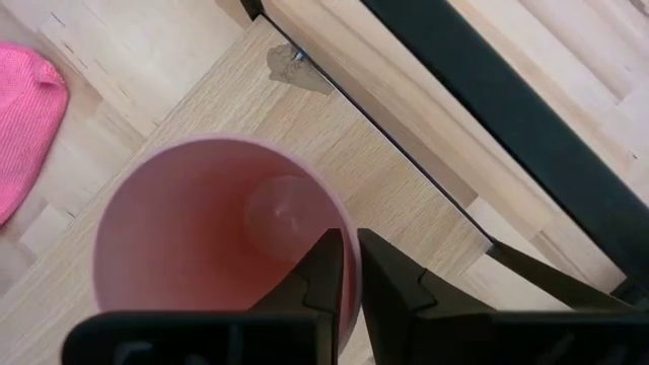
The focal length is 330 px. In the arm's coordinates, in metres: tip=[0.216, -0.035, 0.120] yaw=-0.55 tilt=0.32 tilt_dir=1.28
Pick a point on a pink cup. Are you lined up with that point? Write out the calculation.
Pink cup: pixel (221, 209)
Where the gripper would land: (352, 209)
Offset right in the picture ~ -0.065 m
Offset up in the picture ~ 0.005 m
Picture right, in the arm's axes = (cos(yaw), sin(yaw)) = (cos(-0.55), sin(-0.55)) = (0.853, -0.523)
Picture up, in the arm's axes = (-sin(yaw), cos(yaw)) = (0.523, 0.853)
Move = offset right * picture right + offset up * picture up = -0.065 * (0.853, -0.523) + 0.005 * (0.523, 0.853) = (-0.053, 0.038) m
New position = tip + move = (0.216, -0.035) + (-0.053, 0.038) = (0.163, 0.003) m
Distance to move = sqrt((-0.053)**2 + 0.038**2) = 0.065 m
Lined up (within 0.02 m)? 0.065 >= 0.02, so no
